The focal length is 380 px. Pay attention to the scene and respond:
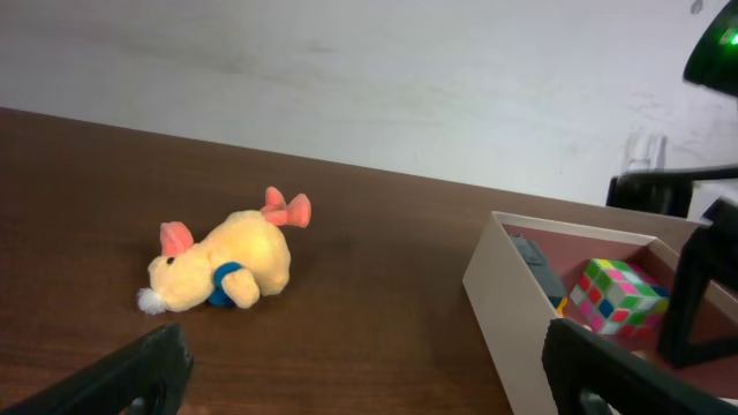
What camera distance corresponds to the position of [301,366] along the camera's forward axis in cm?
28.1

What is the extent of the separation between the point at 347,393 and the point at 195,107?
0.479 metres

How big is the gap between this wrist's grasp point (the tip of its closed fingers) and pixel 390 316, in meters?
0.260

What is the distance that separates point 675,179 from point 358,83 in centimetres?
42.3

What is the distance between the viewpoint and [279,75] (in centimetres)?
54.8

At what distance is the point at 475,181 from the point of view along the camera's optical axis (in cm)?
65.7

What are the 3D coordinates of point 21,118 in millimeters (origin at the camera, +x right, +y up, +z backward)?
(-493, 128, -524)

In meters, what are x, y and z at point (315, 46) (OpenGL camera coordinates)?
(-0.078, 0.231, -0.532)

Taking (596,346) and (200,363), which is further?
(200,363)

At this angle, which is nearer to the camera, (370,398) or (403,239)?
(370,398)

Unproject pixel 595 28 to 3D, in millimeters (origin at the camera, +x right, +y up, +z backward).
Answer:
(330, 264, -542)

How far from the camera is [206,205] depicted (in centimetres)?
43.7

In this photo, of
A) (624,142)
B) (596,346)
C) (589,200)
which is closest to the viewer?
(596,346)

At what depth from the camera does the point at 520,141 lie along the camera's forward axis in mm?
624

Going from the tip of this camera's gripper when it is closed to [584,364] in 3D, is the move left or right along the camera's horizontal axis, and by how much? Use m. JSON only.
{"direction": "right", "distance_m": 0.047}

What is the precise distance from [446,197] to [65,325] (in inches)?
19.01

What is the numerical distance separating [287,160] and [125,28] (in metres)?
0.279

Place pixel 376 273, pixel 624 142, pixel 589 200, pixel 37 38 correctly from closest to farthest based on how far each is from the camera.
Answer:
pixel 376 273 < pixel 37 38 < pixel 624 142 < pixel 589 200

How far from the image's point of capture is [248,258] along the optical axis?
1.006 ft

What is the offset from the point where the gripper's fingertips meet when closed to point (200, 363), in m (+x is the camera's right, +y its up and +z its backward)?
(-0.120, -0.077, -0.170)

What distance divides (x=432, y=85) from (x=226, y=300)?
1.410 ft

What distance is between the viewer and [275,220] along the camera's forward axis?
33.2 centimetres

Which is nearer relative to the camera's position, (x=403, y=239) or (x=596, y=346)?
(x=596, y=346)

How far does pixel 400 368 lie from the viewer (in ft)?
0.980

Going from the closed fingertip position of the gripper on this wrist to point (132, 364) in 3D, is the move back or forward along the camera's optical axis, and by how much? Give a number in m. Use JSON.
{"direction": "back", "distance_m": 0.021}

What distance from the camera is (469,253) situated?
1.528ft

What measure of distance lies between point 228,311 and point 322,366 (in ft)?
0.301
